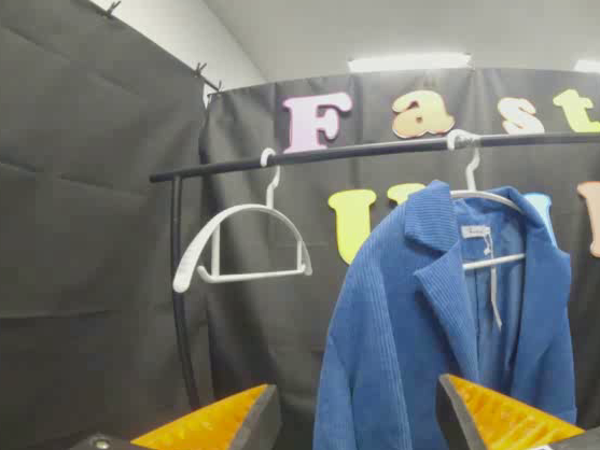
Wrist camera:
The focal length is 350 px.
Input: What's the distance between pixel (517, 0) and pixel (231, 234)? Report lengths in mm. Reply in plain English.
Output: approx 2563 millimetres
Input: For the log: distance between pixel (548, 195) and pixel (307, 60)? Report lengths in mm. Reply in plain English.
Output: Best guess: 2514 millimetres.
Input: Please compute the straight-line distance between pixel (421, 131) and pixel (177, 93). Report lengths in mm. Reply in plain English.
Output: 991 millimetres or so.
